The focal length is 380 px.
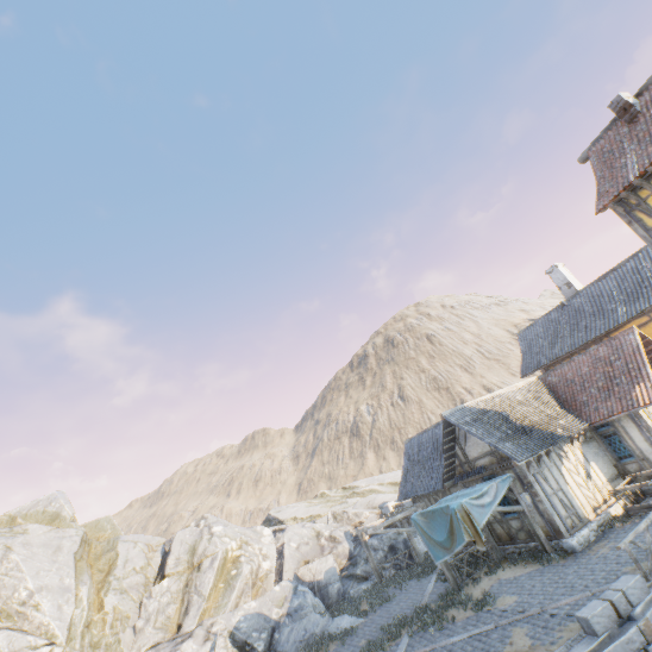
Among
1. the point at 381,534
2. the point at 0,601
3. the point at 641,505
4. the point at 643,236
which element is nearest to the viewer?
the point at 643,236

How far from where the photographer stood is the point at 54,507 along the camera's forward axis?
950 inches

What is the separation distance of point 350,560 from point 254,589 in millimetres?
6193

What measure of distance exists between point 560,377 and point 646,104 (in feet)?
41.8

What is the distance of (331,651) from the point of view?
15264 millimetres

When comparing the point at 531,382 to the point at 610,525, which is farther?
the point at 531,382

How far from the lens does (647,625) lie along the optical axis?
29.6 ft

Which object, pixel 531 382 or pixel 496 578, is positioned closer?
pixel 496 578

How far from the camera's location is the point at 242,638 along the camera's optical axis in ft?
59.3

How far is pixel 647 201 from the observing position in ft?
42.7

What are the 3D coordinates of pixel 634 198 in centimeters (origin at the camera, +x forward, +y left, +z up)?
(1323, -1036, 430)

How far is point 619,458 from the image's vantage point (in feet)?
57.6

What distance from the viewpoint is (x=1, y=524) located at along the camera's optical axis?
22.6 metres

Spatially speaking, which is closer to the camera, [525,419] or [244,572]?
[525,419]

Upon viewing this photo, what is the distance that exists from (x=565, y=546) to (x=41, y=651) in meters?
22.5

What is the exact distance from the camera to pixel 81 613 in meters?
18.9

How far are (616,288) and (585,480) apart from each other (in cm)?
1156

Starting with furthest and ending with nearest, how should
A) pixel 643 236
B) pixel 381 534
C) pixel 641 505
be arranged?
pixel 381 534, pixel 641 505, pixel 643 236

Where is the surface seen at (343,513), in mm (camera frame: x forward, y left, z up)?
(29939, -1271, -14677)

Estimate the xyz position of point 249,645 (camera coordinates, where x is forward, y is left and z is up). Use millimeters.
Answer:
(17734, 3628, -14931)

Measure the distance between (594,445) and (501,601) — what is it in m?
8.95

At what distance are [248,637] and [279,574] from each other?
530 centimetres

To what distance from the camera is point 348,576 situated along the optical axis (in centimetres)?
2306
